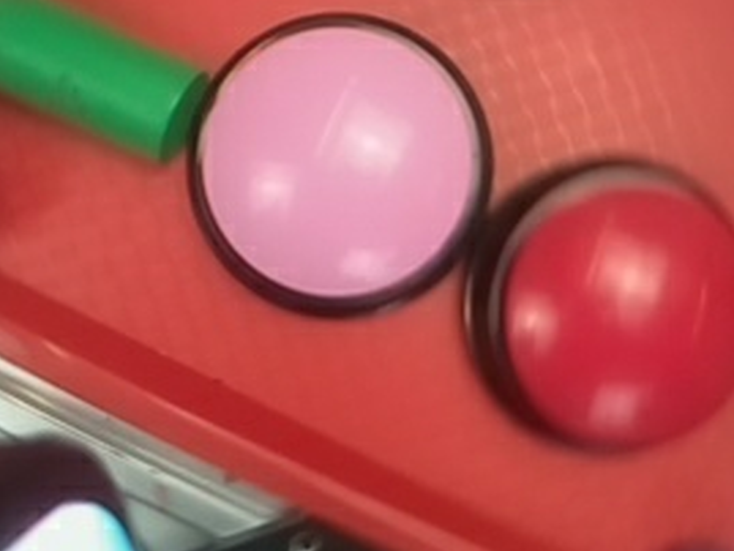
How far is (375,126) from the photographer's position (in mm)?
231

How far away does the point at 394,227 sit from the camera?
23.4 cm

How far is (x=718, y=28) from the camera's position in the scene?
0.265 metres

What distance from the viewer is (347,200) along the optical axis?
9.16 inches

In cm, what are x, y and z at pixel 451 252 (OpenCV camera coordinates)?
(2.2, -0.6, 24.0)

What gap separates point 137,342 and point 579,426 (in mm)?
128

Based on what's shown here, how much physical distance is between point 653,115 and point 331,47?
0.104m

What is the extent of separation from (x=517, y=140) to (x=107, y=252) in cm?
12.3

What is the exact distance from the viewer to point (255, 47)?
0.770 ft

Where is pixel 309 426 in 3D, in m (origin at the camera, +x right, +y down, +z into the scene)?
(-0.017, 0.044, 0.271)

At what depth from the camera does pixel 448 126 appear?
23.4 centimetres

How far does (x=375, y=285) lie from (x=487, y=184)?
4.4 centimetres

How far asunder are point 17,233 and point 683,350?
0.623 ft

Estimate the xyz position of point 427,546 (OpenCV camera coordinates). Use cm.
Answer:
(1.7, 7.7, 26.2)

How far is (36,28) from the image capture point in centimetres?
23.9

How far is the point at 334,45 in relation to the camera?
0.757 ft

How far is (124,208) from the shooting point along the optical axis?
0.877 feet

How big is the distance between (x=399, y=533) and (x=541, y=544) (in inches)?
1.75
